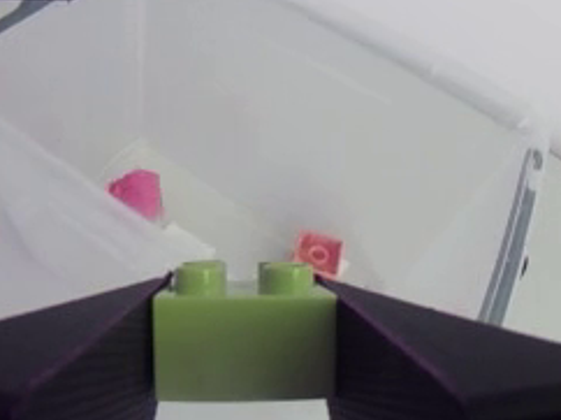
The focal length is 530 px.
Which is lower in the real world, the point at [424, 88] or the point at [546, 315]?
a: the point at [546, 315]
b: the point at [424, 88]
a
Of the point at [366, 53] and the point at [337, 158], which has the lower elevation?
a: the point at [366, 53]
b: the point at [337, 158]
b
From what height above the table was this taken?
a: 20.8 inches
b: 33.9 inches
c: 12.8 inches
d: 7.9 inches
c
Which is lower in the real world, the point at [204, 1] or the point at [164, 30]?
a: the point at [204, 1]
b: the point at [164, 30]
b
